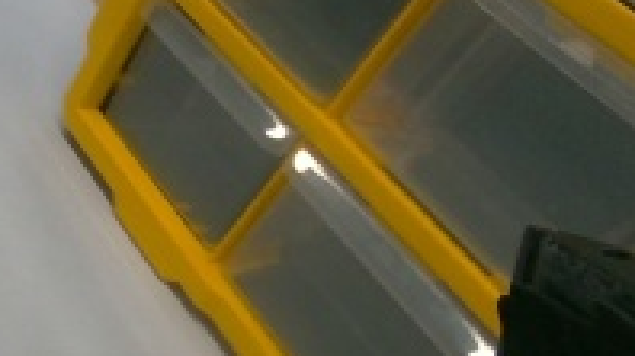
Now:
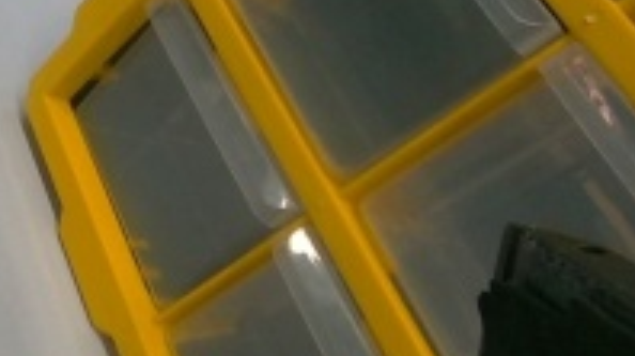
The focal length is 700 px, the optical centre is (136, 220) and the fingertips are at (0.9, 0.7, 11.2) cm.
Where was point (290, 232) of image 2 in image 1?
[294, 154]
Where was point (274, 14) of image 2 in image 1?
out of view
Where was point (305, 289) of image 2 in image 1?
[318, 196]
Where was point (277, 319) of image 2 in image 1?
[313, 241]
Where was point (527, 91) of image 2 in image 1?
out of view
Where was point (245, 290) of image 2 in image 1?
[274, 216]
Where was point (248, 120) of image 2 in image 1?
[242, 79]
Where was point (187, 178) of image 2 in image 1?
[207, 141]
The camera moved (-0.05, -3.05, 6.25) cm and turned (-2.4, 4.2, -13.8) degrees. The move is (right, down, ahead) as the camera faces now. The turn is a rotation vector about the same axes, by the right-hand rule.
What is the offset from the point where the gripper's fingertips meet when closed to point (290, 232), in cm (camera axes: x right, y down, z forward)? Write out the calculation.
In image 1: (294, 154)
Lens distortion: small
With the camera's turn undone = (294, 154) rotated by (2.4, -4.2, 13.8) degrees = (256, 159)
Parallax in y = 159 - 232 = -73 px
Pixels from centre = 159 - 220 = -61 px
Depth = (focal length * move down - pixels from centre * move ahead) / parallax = (700 * (-3.05) - (-61) * 6.25) / (-73) = (-2135 - (-381.25)) / (-73) = -1753.75 / (-73) = 24.0 cm
Right of the camera = (x - centre x) * depth / focal length = (290 - 136) * 24.0 / 700 = 5.3 cm
Down from the camera = (y - centre y) * depth / focal length = (232 - 220) * 24.0 / 700 = 0.4 cm
Offset = (right, down, depth) - fingertips = (5.3, 0.4, 24.0) - (0.9, 0.7, 11.2) = (4.4, -0.3, 12.8) cm
Would the fingertips close on that exact spot? no
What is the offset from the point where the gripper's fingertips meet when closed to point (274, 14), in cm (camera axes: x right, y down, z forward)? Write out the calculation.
In image 1: out of view, so can't triangulate
Depth ≈ 26.5 cm
Right of the camera = (x - centre x) * depth / focal length = (274 - 136) * 26.5 / 700 = 5.2 cm
Down from the camera = (y - centre y) * depth / focal length = (14 - 220) * 26.5 / 700 = -7.8 cm
Offset = (right, down, depth) - fingertips = (5.2, -7.8, 26.5) - (0.9, 0.7, 11.2) = (4.3, -8.5, 15.3) cm
Would the fingertips close on that exact spot? no
